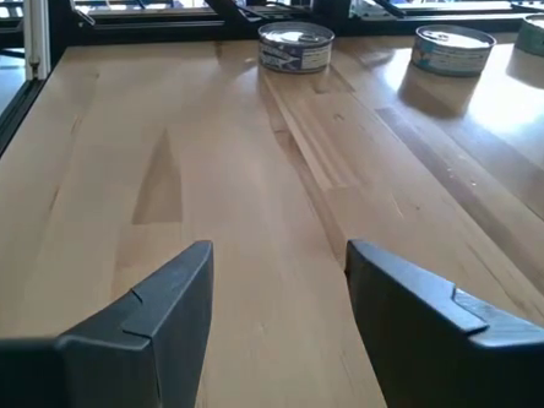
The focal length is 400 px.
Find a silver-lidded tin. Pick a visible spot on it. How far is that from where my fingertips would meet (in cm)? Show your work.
Where the fingertips would meet: pixel (286, 256), depth ≈ 10.9 cm
Silver-lidded tin: pixel (295, 42), depth ≈ 42.9 cm
Ahead = object depth − fingertip depth = 42.9 − 10.9 = 32.0 cm
Right of the fingertips ≈ 4.1 cm
Down from the fingertips ≈ -17.6 cm
Distance = √(ahead² + right² + down²) = √(32.0² + 4.1² + (-17.6)²) = 36.8 cm
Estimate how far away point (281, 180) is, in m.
0.280
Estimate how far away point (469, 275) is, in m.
0.214
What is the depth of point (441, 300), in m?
0.070
